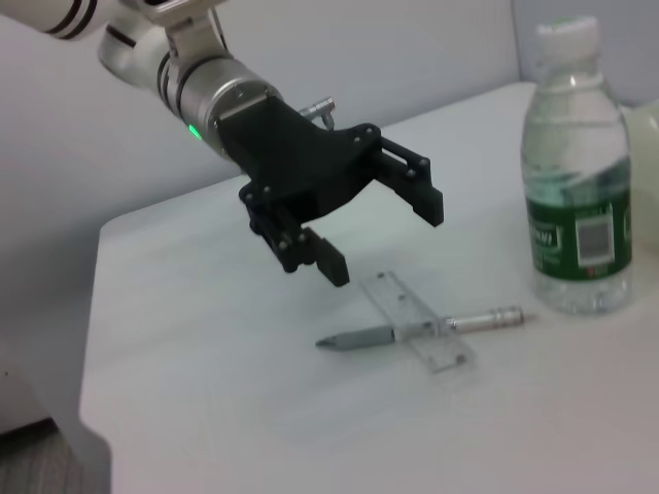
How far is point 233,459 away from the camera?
0.362m

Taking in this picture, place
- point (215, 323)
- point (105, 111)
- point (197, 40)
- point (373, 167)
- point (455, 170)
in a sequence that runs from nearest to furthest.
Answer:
point (373, 167)
point (197, 40)
point (215, 323)
point (455, 170)
point (105, 111)

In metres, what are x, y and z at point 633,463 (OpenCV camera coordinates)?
(0.140, 0.101, 0.296)

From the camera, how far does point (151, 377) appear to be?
1.494 ft

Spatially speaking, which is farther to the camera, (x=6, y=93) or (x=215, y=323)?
(x=6, y=93)

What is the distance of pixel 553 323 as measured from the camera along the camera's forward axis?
400mm

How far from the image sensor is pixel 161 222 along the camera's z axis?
2.388ft

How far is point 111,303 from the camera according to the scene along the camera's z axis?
0.576m

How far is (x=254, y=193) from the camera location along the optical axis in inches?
13.43

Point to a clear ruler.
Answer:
(417, 320)

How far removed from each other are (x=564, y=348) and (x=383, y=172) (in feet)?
0.500

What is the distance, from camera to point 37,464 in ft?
5.239

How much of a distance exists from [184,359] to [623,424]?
0.972ft

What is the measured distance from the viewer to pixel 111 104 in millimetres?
745

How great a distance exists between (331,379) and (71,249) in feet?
1.729

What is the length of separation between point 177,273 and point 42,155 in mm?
279

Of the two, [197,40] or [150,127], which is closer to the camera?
[197,40]

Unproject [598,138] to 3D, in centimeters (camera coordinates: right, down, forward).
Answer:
(14.4, -6.0, 34.5)
